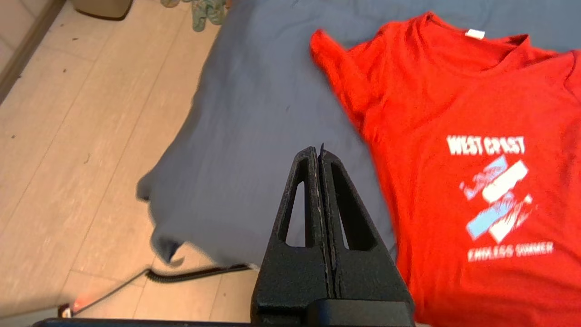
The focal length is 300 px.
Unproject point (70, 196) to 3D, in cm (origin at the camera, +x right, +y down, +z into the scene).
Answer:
(-61.8, 7.9, 81.2)

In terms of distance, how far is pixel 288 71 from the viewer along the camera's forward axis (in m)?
0.399

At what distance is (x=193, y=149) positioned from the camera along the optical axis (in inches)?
14.46

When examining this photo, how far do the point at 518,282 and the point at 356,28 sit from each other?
0.436 m

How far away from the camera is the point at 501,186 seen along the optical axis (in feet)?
1.400

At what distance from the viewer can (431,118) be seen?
428 millimetres

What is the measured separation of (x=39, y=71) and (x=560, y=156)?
1.278m

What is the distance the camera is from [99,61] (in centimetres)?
91.7

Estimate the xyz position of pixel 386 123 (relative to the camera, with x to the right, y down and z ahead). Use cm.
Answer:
(13.0, -6.1, 40.0)

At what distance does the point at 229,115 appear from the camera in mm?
374

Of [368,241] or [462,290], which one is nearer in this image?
[368,241]

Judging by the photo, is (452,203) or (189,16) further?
(189,16)

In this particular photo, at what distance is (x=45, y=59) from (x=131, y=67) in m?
0.239

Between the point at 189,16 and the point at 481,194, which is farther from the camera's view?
the point at 189,16

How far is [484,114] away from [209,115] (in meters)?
0.415

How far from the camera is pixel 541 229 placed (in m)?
0.425

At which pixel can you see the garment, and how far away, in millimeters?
(476, 172), 423 millimeters

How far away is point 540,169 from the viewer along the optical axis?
1.472 ft
